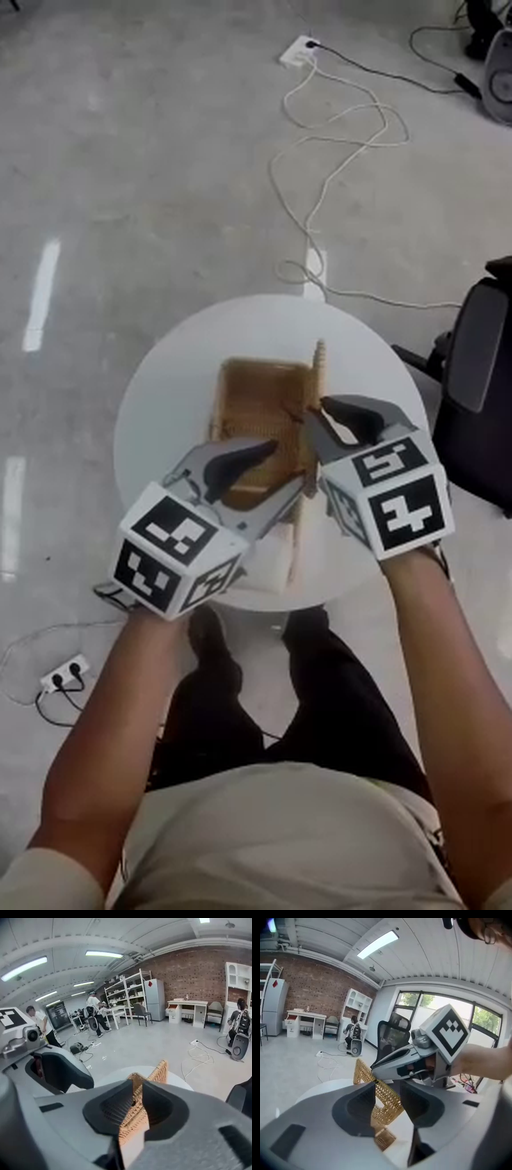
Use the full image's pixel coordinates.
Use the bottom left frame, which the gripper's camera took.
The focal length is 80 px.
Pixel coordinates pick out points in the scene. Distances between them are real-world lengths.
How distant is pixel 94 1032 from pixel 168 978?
12.159ft

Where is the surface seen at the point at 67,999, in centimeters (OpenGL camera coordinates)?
(-440.7, 316.2, -479.0)

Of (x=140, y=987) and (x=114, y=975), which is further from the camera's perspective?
(x=114, y=975)

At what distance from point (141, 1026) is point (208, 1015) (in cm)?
229.1

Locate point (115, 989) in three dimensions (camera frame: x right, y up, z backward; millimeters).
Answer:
(-743, 3369, -4430)

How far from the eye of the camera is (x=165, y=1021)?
2731 mm

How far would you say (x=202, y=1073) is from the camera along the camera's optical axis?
2.622ft

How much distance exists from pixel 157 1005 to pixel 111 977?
3.852m

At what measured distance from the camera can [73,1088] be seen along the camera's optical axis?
1067mm

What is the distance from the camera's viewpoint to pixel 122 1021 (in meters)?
3.839

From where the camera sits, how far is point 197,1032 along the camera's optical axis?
1614 millimetres

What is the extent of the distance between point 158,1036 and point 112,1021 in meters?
3.053

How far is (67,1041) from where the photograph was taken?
3.436m

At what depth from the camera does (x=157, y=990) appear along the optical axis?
2216 millimetres

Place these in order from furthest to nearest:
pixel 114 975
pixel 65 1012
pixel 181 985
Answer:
pixel 65 1012
pixel 114 975
pixel 181 985

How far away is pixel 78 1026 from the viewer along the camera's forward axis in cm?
540.4

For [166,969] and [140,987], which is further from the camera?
[140,987]
